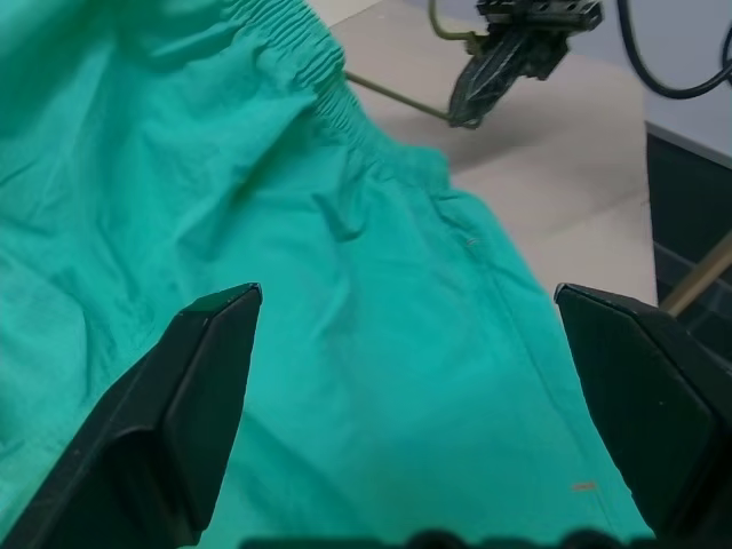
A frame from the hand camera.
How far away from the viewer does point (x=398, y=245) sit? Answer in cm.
I'd estimate 24.9 cm.
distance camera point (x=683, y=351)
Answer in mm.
The depth is 69 mm.
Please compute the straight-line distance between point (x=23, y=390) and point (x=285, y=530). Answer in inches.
About 4.6 in, straight-line.
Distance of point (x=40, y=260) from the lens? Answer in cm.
Maybe 21.2 cm.
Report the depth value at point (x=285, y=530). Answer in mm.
The camera is 154 mm from point (x=285, y=530).
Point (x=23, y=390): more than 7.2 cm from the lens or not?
Yes
